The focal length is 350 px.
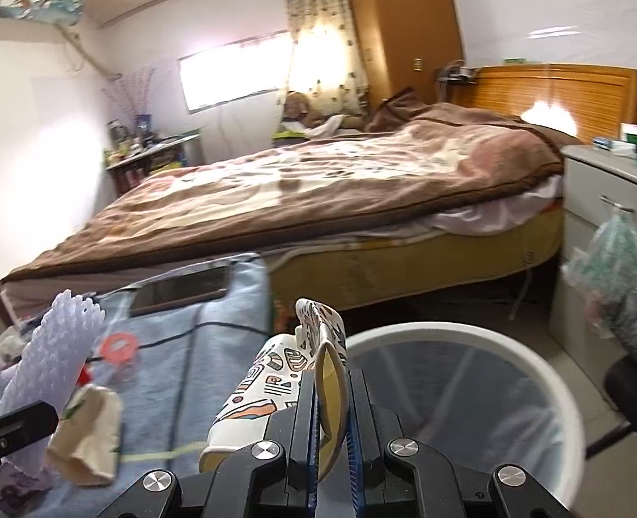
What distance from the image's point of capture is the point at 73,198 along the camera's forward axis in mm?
1932

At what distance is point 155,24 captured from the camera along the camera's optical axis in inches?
90.05

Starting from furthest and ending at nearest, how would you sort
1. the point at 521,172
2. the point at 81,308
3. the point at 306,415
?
1. the point at 521,172
2. the point at 81,308
3. the point at 306,415

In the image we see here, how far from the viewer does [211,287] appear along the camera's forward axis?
1.528ft

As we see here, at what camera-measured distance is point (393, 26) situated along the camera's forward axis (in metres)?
1.80

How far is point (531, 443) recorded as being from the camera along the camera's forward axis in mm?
224

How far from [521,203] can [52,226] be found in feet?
7.64

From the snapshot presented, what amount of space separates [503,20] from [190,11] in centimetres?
240.6

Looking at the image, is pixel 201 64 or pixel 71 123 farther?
pixel 201 64

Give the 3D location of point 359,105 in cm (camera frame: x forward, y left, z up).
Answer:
(263.9, -32.4, 124.7)

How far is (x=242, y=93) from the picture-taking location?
2651 millimetres

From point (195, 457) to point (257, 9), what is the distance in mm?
3125

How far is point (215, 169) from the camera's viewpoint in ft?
6.14

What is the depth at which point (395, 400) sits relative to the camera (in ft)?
1.12

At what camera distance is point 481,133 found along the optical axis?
1085mm

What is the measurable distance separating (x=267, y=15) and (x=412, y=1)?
49.49 inches

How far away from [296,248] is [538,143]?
764mm

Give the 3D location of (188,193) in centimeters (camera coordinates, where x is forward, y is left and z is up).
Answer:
(139.5, 54.7, 28.4)

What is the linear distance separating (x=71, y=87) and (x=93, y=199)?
924 millimetres

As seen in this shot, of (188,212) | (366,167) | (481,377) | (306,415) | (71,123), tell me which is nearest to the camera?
(306,415)

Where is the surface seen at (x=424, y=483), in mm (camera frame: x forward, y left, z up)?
(60, -22, -46)

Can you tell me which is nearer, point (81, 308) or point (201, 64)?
point (81, 308)

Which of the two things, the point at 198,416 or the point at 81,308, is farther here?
the point at 198,416
